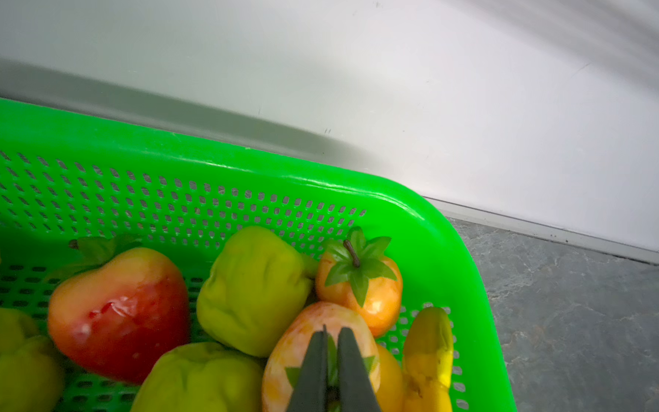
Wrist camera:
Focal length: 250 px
Which of these two is further from the camera: the surface at x=336, y=31, the surface at x=538, y=181? Answer: The surface at x=538, y=181
camera to the surface at x=517, y=82 distance pls
No need to be exact. Answer: 0.19 m
What is the distance between the camera and the surface at x=212, y=43? No need to be exact. Answer: 0.17 m
